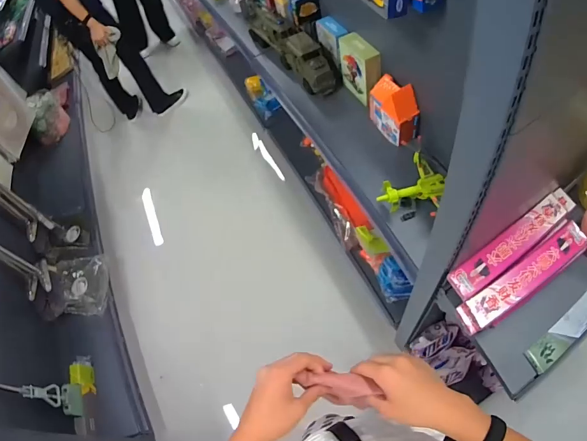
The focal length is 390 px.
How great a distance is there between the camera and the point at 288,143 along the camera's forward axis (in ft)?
6.422

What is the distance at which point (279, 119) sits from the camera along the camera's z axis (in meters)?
2.016

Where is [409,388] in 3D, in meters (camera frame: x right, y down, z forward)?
(0.147, 0.207, 0.441)

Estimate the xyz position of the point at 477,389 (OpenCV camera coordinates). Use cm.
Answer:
(72.3, 65.3, 129.6)

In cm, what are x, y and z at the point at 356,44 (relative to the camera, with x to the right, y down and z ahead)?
(23.5, -62.1, 128.6)

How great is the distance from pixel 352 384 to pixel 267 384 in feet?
0.384

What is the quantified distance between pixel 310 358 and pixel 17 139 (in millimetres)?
2221

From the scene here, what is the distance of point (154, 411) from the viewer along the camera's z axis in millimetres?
1560

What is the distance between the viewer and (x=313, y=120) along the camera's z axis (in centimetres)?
142.5

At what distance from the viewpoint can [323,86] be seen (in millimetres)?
1433

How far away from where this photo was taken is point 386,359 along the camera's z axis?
486 millimetres

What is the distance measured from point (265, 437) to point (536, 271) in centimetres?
62.3

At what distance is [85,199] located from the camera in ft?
7.058

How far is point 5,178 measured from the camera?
66.17 inches

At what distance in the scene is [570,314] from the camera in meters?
0.700

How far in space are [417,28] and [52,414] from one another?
1.881 metres
